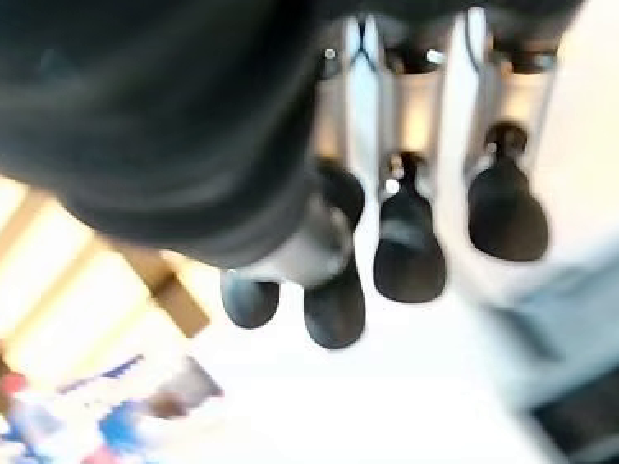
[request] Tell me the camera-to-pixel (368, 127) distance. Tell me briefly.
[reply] Looks like 144 millimetres.
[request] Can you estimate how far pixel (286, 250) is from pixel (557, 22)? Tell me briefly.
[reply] It's about 57 millimetres.
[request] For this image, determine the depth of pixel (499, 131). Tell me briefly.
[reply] I'd estimate 124 millimetres.
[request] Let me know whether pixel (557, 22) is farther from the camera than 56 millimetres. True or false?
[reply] True.
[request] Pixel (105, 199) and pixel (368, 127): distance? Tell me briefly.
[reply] ~94 millimetres
